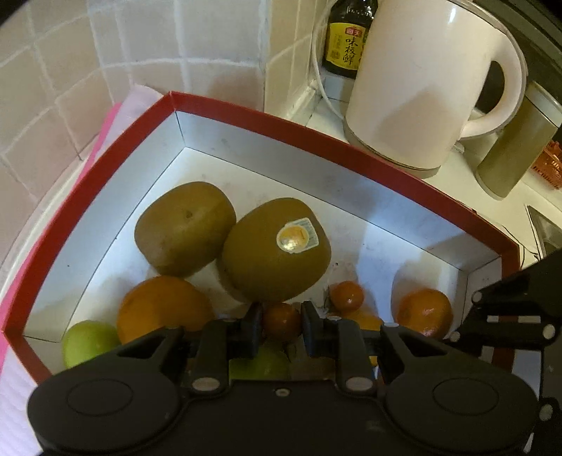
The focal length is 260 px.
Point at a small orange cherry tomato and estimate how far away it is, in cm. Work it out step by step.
Location: (282, 320)
Endpoints: (281, 302), (281, 343)
Size in the image = 343 - 302 = 41 px
Real size: about 2.4 cm
Depth = focal length * real size / size in the image = 260 * 2.4 / 41 = 15.2 cm
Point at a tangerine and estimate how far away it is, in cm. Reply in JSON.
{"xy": [425, 312], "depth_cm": 15.4}
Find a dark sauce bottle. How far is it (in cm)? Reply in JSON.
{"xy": [348, 38], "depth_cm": 30.6}
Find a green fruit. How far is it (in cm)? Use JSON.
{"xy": [89, 342], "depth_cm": 11.6}
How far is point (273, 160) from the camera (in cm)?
19.9
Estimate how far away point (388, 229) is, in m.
0.207
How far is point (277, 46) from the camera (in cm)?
17.5
